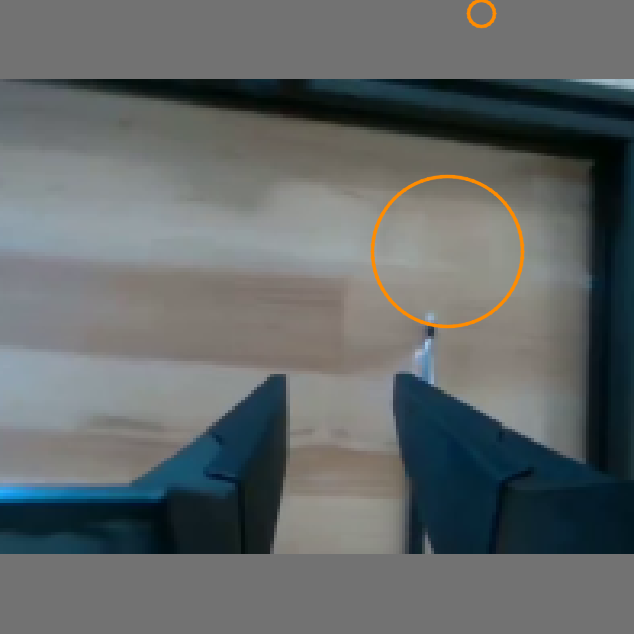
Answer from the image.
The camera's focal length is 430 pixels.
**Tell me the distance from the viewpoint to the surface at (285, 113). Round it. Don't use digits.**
sixteen centimetres

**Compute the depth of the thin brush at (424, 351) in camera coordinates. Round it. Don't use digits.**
sixteen centimetres

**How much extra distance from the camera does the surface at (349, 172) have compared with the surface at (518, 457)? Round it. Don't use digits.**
ten centimetres

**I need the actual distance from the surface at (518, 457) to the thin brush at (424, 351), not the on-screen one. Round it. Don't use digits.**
ten centimetres

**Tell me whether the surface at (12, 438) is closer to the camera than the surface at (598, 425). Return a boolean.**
true

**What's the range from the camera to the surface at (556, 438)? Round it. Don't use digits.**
seventeen centimetres

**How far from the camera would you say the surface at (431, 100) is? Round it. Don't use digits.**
sixteen centimetres

